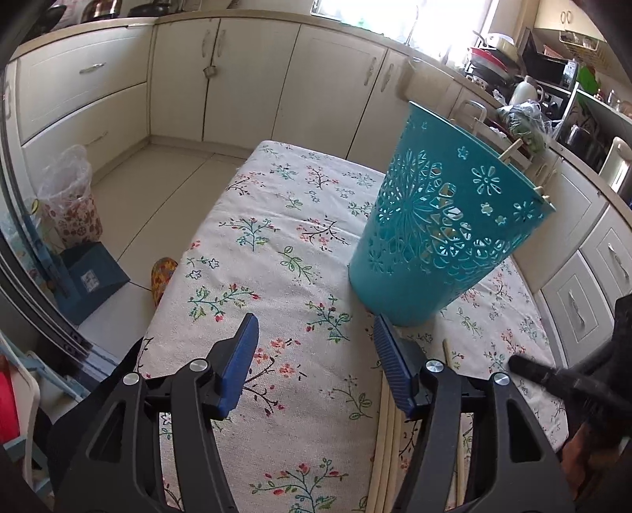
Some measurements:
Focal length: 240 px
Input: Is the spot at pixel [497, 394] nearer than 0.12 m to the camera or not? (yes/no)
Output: yes
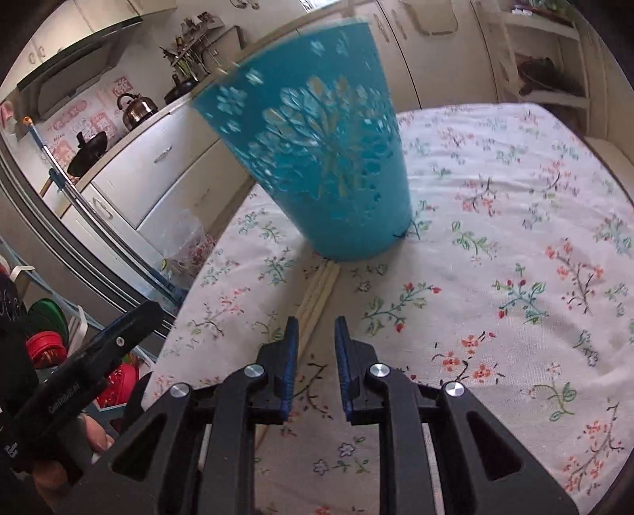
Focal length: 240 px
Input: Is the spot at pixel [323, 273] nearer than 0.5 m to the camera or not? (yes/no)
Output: yes
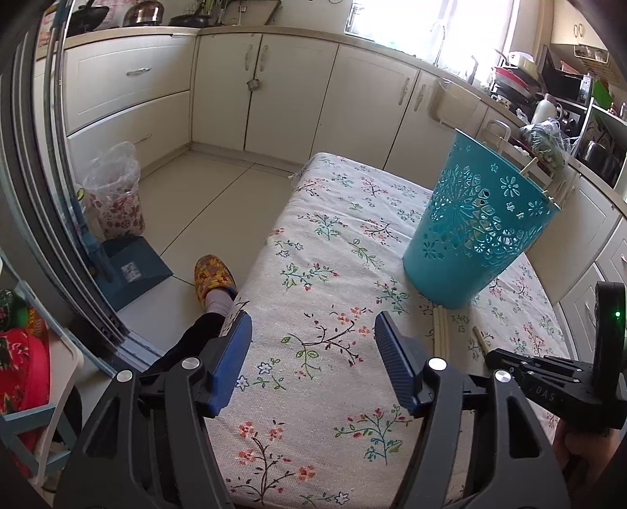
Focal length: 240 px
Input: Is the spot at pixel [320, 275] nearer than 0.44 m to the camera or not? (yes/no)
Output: yes
